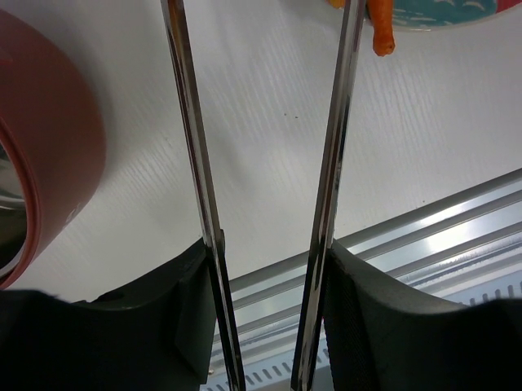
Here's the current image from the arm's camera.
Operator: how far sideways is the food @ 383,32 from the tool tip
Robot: Approximately 5.8 centimeters to the right.
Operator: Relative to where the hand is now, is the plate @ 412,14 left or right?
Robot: Pretty sure it's right.
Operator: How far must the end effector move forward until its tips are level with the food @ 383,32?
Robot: The food @ 383,32 is 8.6 centimeters ahead.
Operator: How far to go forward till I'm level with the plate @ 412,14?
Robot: Something like 10.1 centimeters.
